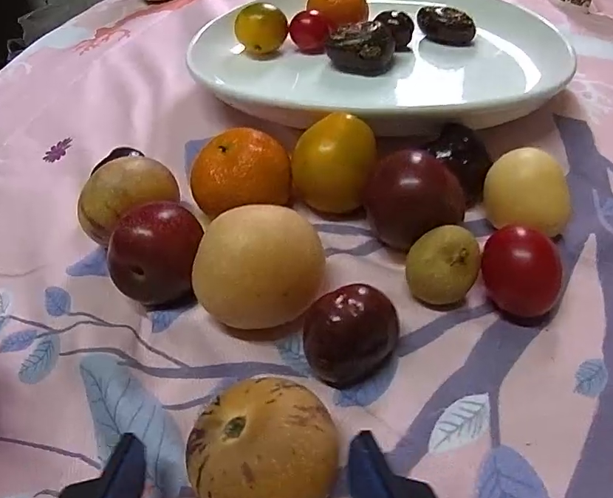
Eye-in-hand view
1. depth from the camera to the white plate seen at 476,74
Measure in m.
0.27
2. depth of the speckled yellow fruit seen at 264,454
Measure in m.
0.10
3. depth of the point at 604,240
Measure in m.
0.17
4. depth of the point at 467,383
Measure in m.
0.14
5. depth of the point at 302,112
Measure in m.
0.20
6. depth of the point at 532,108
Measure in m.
0.20
